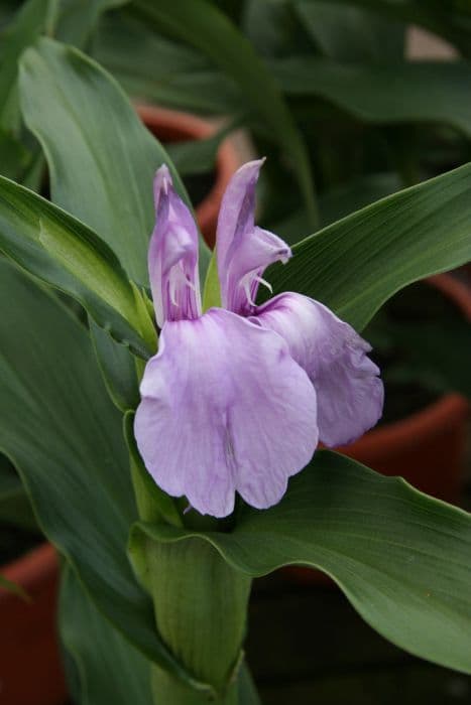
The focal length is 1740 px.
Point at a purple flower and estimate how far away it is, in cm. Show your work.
Position in the image: (241, 363)
Endpoints: (165, 166), (268, 505)
Apparent size = √((268 - 165)² + (505 - 166)²) = 354 px
Real size ≈ 6.7 cm
Depth = focal length · real size / apparent size = 1740 · 6.7 / 354 = 32.9 cm
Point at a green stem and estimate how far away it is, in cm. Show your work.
Position in the image: (199, 616)
Endpoints: (185, 540), (213, 701)
Apparent size = √((213 - 185)² + (701 - 540)²) = 163 px
Real size ≈ 3.6 cm
Depth = focal length · real size / apparent size = 1740 · 3.6 / 163 = 38.4 cm
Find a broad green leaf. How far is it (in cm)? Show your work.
Position in the image: (95, 150)
Endpoints: (40, 41), (147, 285)
Apparent size = √((147 - 40)² + (285 - 41)²) = 266 px
Real size ≈ 6.3 cm
Depth = focal length · real size / apparent size = 1740 · 6.3 / 266 = 41.2 cm
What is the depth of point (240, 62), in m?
0.52
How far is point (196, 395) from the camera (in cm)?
32.4
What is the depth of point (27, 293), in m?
0.42
